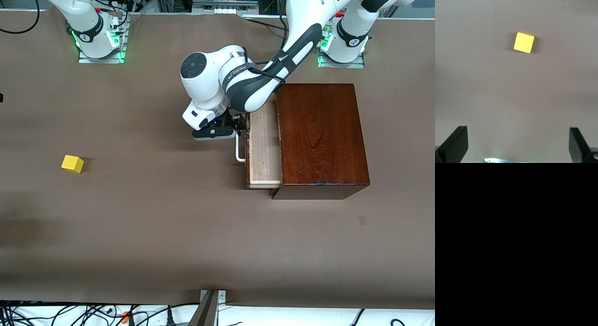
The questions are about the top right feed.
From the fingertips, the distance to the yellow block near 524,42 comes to 35.7 cm.
